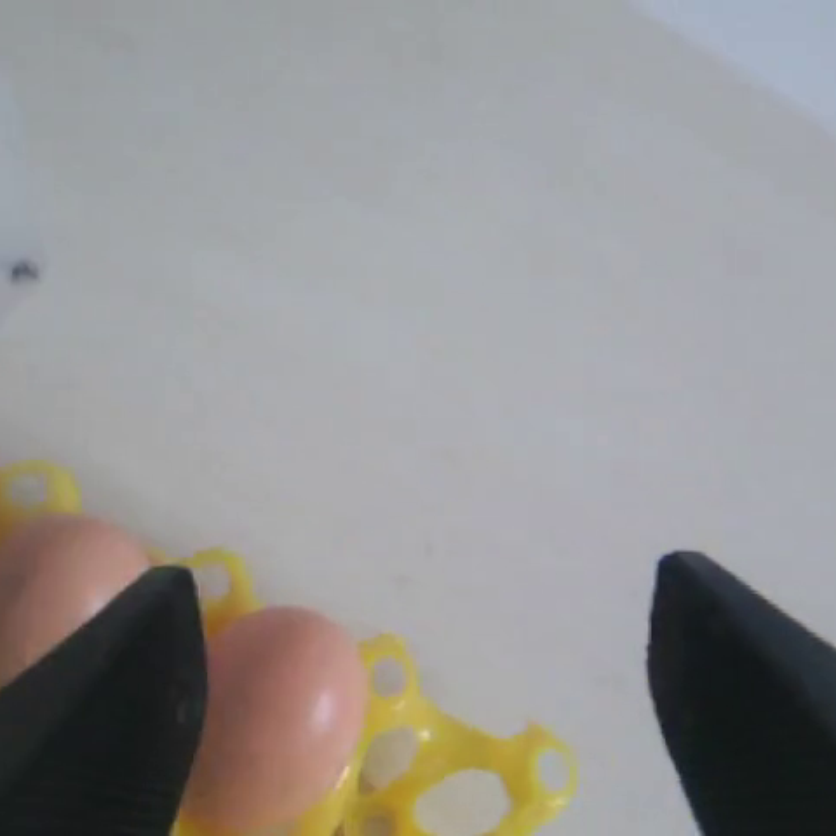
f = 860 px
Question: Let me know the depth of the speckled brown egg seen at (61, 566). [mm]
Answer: Close to 175 mm.

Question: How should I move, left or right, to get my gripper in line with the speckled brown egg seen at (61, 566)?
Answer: That's left.

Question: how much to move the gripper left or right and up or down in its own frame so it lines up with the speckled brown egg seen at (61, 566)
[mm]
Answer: It's 72 mm to the left and 22 mm down.

